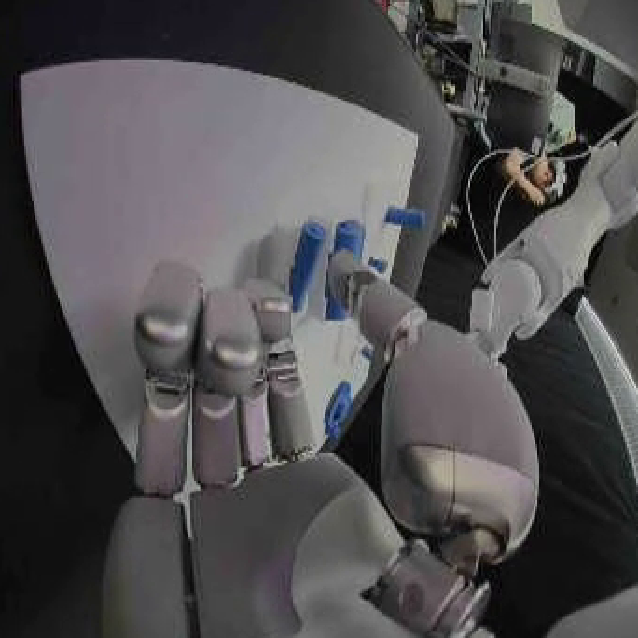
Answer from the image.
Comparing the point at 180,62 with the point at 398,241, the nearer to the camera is the point at 180,62.
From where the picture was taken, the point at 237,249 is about 12.6 centimeters away.
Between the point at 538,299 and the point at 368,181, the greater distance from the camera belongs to the point at 538,299.
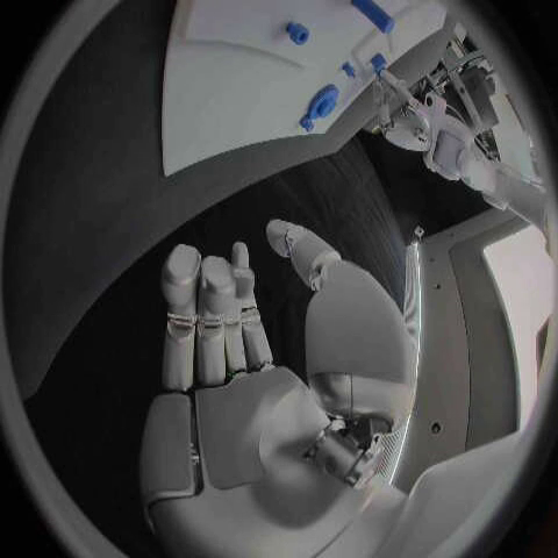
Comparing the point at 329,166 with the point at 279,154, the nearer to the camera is the point at 279,154.
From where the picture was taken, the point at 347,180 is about 145.2 centimeters away.
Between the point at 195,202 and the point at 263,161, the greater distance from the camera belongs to the point at 263,161.
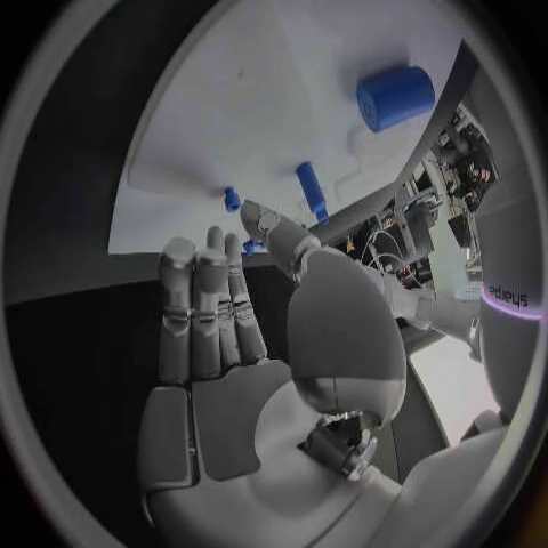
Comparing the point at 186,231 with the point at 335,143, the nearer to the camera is the point at 335,143.
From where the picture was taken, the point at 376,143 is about 13.8 centimeters away.
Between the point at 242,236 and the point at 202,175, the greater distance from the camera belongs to the point at 242,236.
